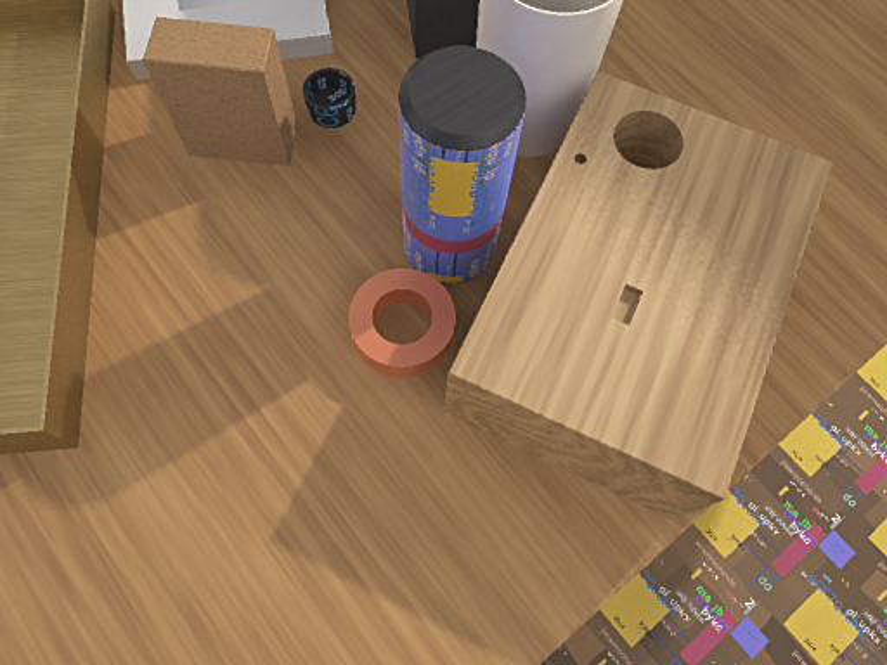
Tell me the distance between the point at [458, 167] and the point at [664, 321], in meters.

about 0.119 meters

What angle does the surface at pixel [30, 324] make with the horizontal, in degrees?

about 0°

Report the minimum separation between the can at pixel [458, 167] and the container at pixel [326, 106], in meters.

about 0.077 meters

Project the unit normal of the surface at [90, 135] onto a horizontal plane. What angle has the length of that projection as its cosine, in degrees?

about 0°

